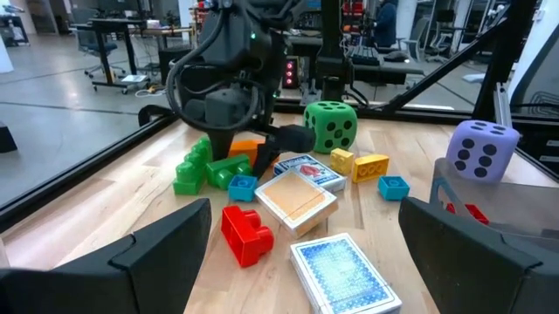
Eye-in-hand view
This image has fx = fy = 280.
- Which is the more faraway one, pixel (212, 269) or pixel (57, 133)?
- pixel (57, 133)
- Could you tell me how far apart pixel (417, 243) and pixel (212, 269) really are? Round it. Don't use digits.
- nine inches
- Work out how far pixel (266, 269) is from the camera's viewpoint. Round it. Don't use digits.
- eleven inches
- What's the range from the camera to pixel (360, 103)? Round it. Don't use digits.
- thirty inches
